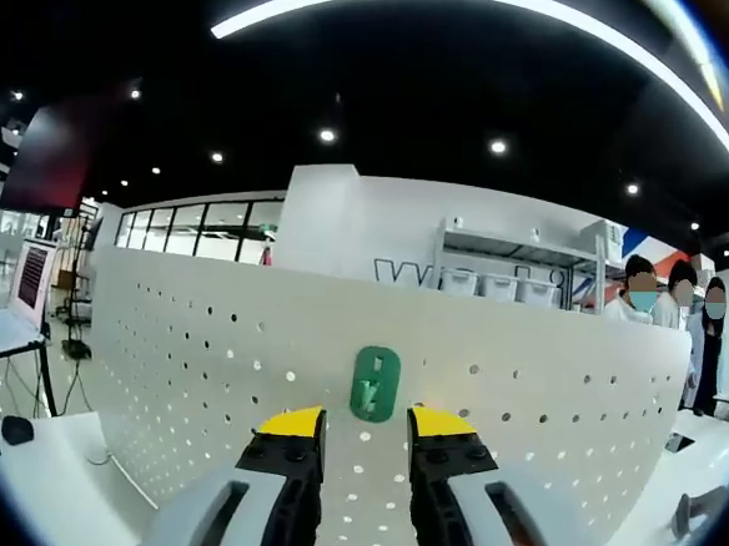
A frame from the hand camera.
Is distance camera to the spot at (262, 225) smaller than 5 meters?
yes

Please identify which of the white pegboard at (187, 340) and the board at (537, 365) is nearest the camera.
the board

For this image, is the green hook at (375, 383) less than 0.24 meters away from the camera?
yes

